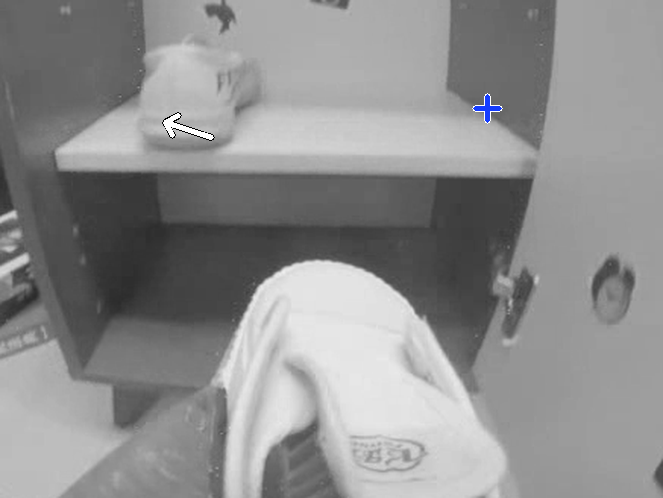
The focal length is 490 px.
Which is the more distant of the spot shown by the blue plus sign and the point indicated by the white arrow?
spot shown by the blue plus sign
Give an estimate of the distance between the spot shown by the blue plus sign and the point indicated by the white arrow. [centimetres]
29.0
